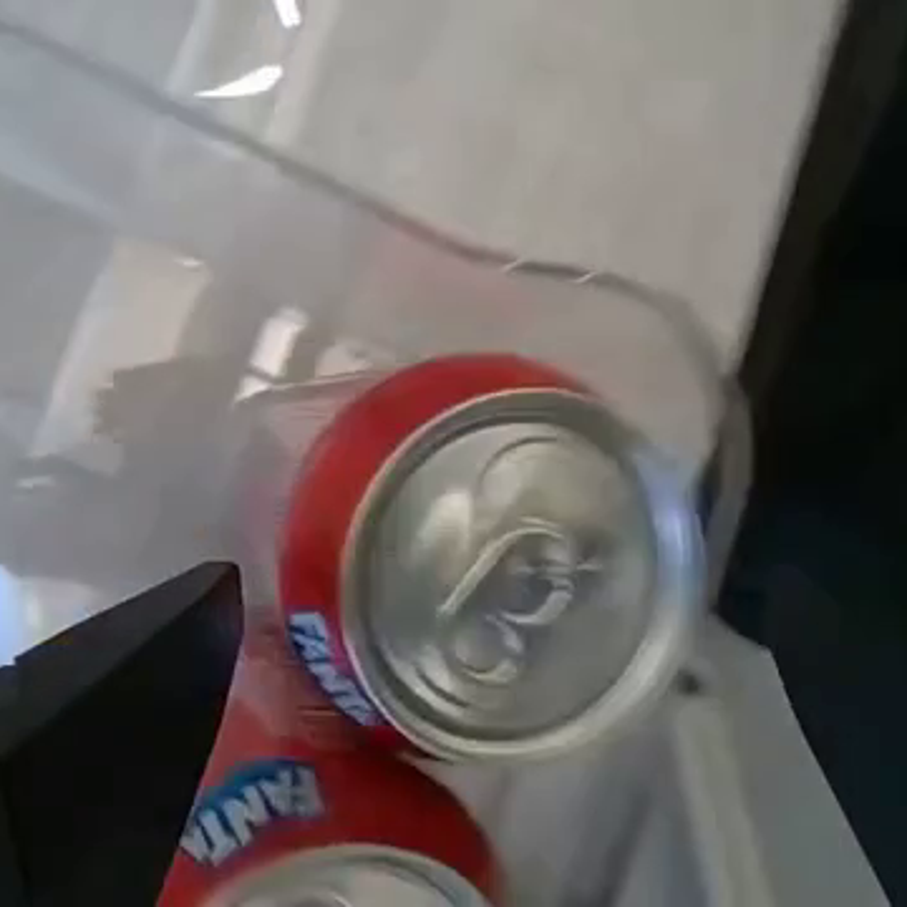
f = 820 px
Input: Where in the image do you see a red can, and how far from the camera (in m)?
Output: x=487, y=568, 0.12 m
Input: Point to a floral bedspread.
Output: Floral bedspread not found.
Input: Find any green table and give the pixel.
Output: Green table not visible.
